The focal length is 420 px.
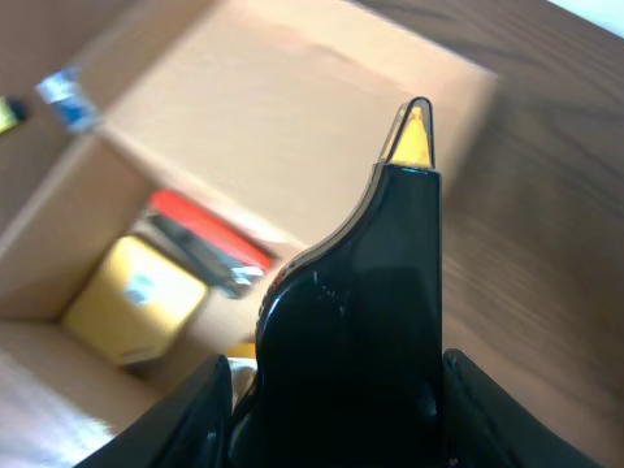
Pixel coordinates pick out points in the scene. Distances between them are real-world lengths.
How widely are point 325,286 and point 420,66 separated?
213 mm

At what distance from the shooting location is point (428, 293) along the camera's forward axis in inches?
3.18

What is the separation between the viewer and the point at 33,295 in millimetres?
284

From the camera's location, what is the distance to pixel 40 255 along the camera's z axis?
0.889ft

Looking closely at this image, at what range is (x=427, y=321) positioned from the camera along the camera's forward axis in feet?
0.266

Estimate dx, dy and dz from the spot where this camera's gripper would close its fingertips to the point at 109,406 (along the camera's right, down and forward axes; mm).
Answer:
(-118, 64, 148)

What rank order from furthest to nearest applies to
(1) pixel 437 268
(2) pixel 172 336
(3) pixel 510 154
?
(3) pixel 510 154 → (2) pixel 172 336 → (1) pixel 437 268

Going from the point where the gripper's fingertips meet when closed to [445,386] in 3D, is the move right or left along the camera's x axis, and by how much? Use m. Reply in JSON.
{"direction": "right", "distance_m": 0.022}

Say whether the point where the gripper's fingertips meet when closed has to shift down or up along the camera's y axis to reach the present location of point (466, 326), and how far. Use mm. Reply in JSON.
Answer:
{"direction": "down", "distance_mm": 37}

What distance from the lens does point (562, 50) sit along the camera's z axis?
367 mm

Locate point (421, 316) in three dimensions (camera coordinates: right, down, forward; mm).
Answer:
(21, 16, 81)

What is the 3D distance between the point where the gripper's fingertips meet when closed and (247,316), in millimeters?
236

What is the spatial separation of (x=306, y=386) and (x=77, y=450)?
311 mm

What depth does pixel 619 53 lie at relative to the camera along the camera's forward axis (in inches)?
14.33

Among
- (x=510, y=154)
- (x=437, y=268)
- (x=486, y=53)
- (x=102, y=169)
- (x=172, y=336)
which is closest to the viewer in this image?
(x=437, y=268)

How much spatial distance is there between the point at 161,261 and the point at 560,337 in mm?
308

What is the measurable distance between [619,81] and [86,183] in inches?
17.12

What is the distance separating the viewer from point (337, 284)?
0.082 m

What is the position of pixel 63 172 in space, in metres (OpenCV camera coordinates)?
(-0.147, -0.037, 0.253)

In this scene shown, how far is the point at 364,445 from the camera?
0.271 ft

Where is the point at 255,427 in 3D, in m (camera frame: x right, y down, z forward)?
(-0.011, 0.038, 0.083)

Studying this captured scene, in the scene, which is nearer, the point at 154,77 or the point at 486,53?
the point at 154,77

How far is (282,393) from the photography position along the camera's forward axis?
0.083 m

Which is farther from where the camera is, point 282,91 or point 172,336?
point 172,336

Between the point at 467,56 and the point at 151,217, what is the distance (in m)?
0.303

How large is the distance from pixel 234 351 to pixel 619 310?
0.968 ft

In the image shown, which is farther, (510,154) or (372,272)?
(510,154)
